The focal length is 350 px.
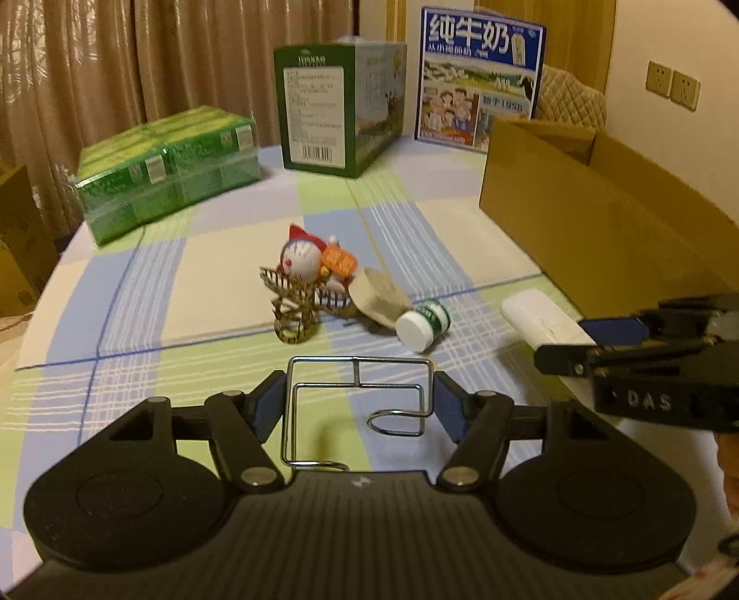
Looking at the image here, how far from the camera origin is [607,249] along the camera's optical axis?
0.240m

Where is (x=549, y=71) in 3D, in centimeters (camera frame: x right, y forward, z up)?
(43.7, 58.4, 51.0)

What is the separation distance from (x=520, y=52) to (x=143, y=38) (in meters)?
1.235

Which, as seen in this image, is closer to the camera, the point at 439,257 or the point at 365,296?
the point at 365,296

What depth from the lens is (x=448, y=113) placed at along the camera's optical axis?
22.73 inches

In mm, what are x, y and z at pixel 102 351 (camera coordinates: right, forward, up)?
(-236, 249, -54)

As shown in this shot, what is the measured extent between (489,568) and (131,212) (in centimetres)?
48.3

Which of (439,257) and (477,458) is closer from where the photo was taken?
(477,458)

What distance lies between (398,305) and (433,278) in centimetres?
8.2

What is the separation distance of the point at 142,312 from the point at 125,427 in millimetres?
263

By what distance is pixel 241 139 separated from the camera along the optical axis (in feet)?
1.392

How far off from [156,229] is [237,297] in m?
0.197

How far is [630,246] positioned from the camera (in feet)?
0.702

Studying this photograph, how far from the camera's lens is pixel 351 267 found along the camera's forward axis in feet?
0.949

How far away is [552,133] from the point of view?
372 millimetres

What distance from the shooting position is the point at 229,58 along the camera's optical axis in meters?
1.052

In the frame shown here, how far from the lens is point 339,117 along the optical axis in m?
0.430

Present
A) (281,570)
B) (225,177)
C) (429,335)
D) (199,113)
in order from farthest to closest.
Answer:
1. (199,113)
2. (225,177)
3. (429,335)
4. (281,570)

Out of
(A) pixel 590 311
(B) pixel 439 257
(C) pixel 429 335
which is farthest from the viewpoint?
(B) pixel 439 257

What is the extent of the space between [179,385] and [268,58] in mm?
1342

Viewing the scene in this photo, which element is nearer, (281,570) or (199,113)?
(281,570)

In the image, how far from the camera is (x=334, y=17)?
106.6 cm

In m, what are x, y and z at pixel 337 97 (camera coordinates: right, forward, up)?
(-0.030, 0.411, 0.262)
